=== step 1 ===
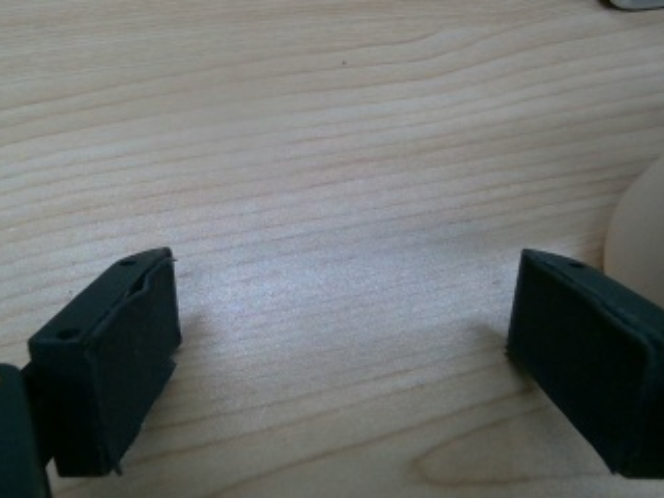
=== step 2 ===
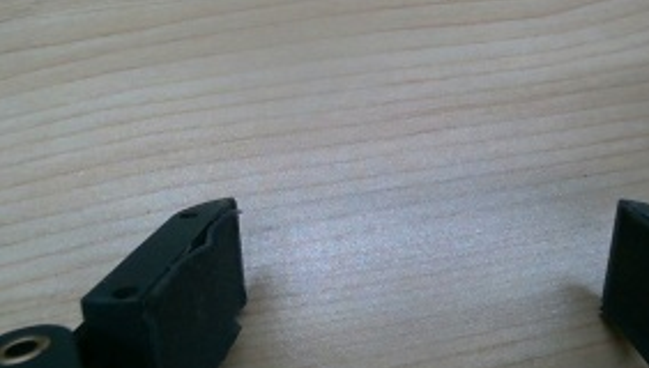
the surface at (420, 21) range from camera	5.6 in
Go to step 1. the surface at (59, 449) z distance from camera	2.5 in
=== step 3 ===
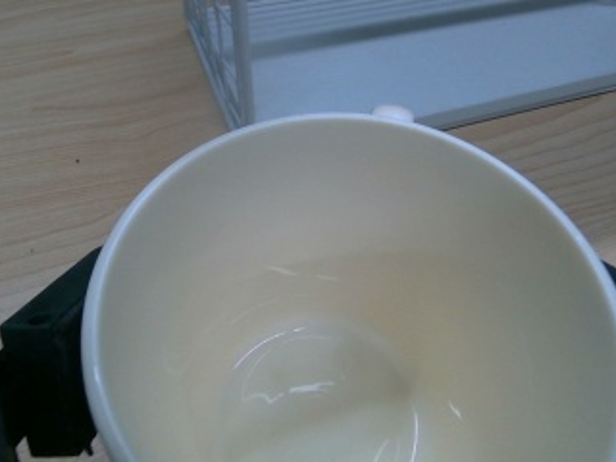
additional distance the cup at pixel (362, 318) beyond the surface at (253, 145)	1.3 in
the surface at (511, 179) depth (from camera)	3.3 in
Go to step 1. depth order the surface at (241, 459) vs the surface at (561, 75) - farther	The surface at (561, 75)
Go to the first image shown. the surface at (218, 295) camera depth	4.2 in
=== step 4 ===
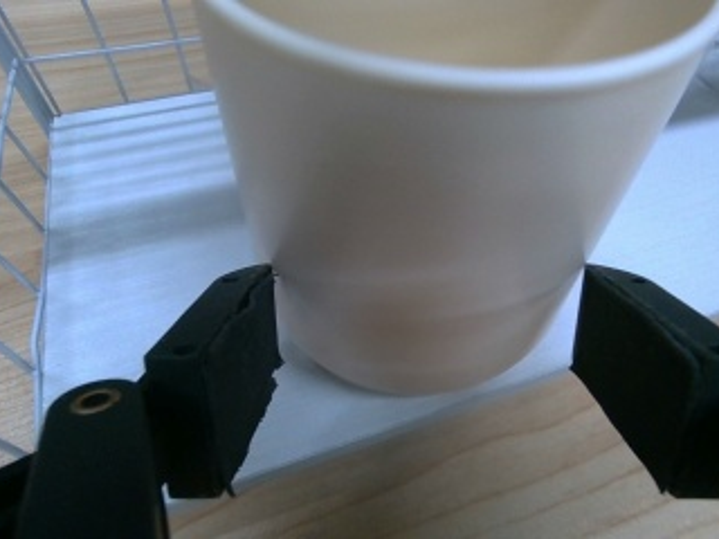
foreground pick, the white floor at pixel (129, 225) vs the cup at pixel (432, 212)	The cup
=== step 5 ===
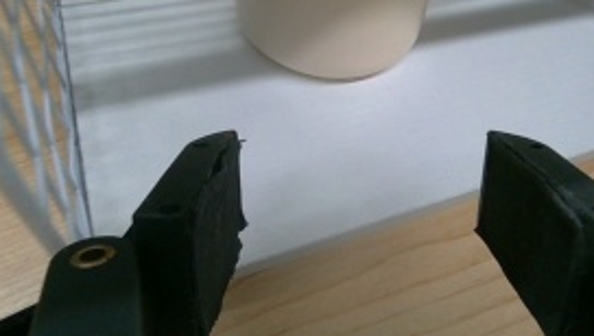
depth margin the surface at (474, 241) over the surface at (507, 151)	3.6 in
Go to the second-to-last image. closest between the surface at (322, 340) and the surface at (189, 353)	The surface at (189, 353)
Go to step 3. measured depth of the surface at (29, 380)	2.5 in
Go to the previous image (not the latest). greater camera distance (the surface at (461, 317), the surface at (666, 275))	The surface at (666, 275)
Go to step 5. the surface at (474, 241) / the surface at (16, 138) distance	7.3 in
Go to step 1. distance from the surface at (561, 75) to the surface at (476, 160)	2.0 in
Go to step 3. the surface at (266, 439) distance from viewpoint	4.1 in
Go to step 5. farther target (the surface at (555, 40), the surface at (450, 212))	The surface at (555, 40)
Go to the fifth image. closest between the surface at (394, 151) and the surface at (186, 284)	The surface at (186, 284)
